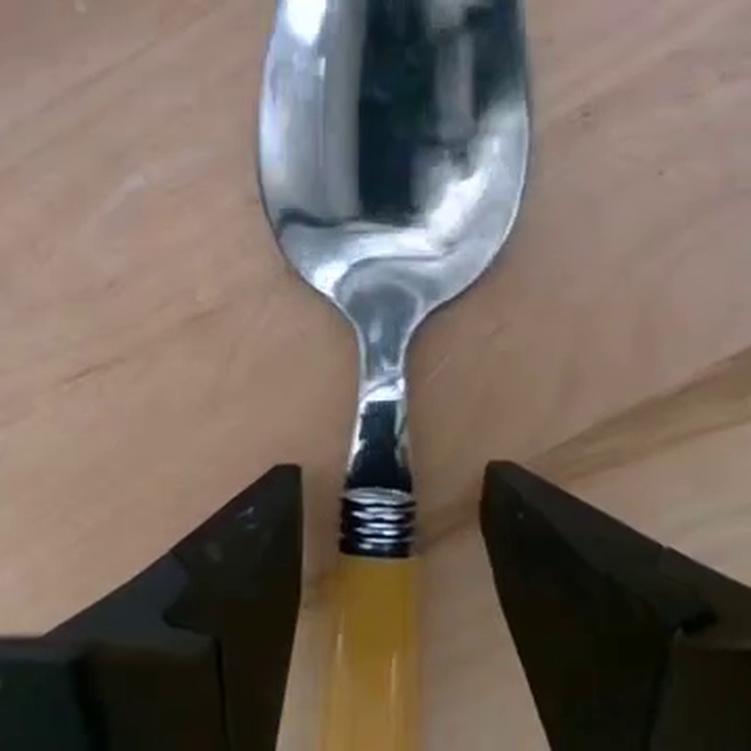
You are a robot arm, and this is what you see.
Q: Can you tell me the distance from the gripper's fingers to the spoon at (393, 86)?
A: approx 6.6 centimeters
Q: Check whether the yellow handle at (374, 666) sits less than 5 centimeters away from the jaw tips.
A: yes
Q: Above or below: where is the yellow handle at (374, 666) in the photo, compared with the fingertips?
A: below
